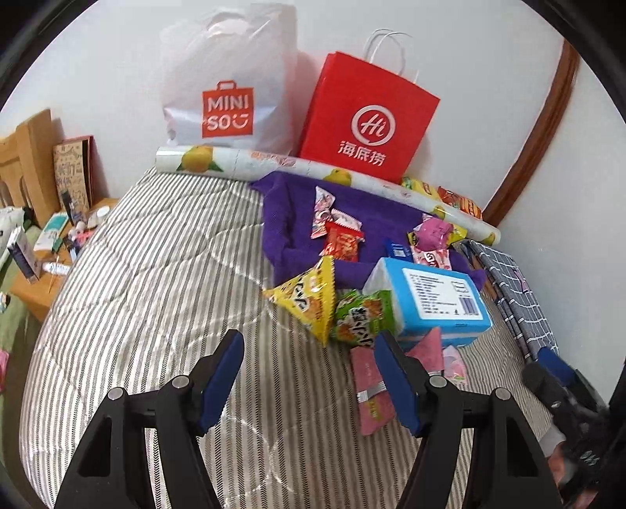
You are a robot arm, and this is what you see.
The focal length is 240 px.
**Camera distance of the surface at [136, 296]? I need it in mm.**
Somewhere near 196 mm.

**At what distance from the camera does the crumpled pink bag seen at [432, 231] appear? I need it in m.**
0.360 m, roughly.

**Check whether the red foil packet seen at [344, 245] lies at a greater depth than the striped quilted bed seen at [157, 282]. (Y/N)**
Y

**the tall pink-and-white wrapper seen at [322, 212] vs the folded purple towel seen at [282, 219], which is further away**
The tall pink-and-white wrapper is further away.

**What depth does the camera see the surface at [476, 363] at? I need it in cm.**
Roughly 25.7 cm.

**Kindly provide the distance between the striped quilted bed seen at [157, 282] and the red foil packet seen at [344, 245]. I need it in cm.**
Somewhere around 22.2 cm.

